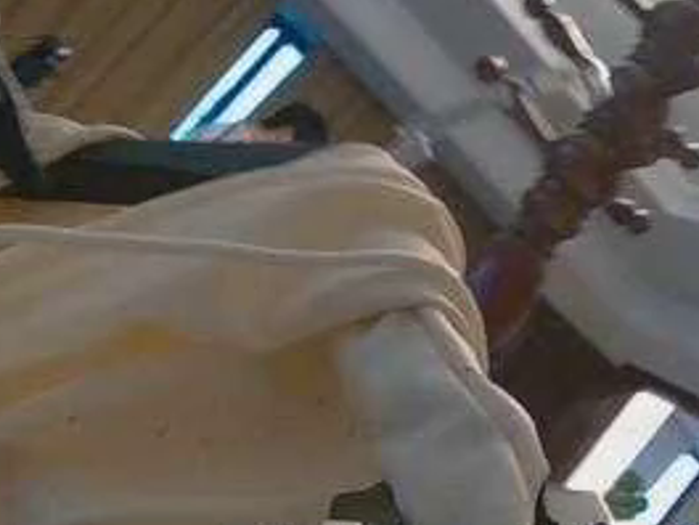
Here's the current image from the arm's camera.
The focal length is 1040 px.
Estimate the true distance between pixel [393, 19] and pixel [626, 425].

I'd say 2.39m.

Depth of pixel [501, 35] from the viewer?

Roughly 4.03m from the viewpoint.

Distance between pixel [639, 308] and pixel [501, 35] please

Around 2.16m, point to point.

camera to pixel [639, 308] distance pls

Roughly 5.58m from the viewpoint.

